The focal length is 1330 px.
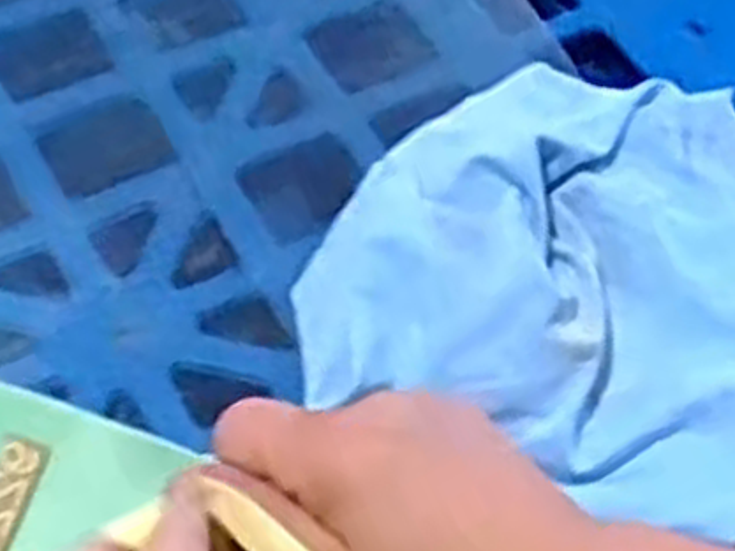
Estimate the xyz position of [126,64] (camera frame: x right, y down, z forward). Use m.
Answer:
(-0.096, -0.084, 0.538)

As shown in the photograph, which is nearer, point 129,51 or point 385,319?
point 385,319

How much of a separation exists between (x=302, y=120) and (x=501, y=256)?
128 mm

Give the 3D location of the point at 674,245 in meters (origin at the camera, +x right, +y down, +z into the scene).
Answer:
(0.105, -0.010, 0.453)

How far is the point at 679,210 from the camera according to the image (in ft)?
1.50

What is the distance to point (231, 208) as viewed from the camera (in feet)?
1.63

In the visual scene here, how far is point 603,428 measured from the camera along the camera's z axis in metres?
0.42

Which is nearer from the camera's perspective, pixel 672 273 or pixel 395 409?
pixel 395 409

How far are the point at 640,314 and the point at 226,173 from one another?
16.7 cm

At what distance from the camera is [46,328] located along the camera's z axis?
1.519 feet

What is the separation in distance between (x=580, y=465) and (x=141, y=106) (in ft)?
0.75

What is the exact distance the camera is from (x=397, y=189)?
1.496ft

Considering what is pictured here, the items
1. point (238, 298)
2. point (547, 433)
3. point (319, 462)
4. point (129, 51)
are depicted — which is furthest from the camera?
point (129, 51)

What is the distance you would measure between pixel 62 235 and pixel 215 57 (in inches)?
4.05

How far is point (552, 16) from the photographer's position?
1.884 feet

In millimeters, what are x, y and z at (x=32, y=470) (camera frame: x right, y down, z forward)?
(-99, 58, 398)

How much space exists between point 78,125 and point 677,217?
22.9 cm

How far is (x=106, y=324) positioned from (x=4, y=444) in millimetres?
74

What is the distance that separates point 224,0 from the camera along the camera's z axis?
55.5cm

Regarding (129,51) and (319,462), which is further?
(129,51)

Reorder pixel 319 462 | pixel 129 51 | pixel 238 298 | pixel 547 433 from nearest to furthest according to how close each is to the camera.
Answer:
pixel 319 462
pixel 547 433
pixel 238 298
pixel 129 51

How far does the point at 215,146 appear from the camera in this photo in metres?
0.52

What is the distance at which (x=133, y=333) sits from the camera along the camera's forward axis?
465 mm
